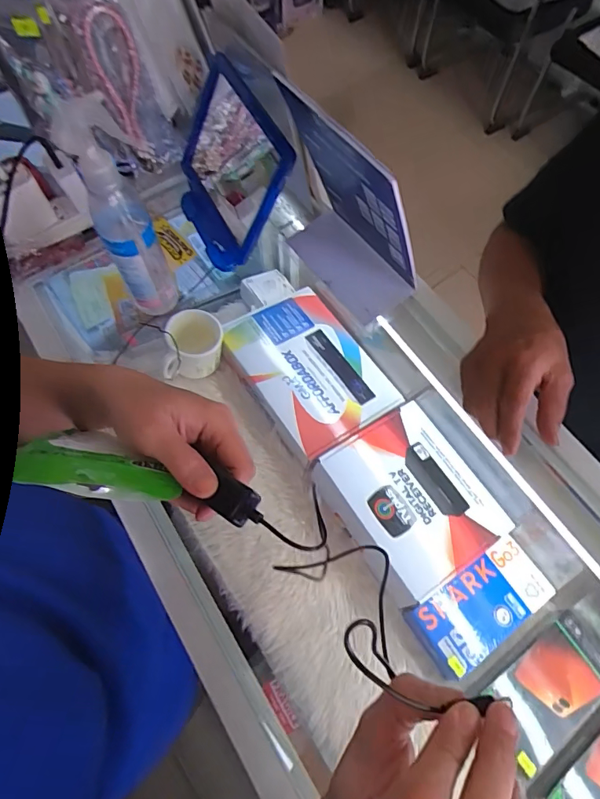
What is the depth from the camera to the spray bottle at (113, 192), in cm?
42.8
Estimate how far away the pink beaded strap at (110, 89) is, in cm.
49.4
